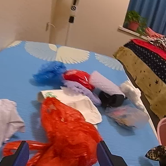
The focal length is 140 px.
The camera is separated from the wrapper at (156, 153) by 17.6 centimeters.
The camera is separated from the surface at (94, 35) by 156.3 centimeters.
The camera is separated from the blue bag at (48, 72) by 30.9 centimeters.
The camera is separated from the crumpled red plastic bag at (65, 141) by 14.2 centimeters.
